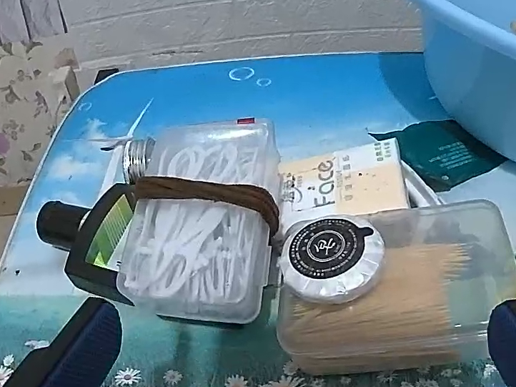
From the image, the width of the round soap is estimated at 37 mm.
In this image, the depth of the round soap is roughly 156 mm.
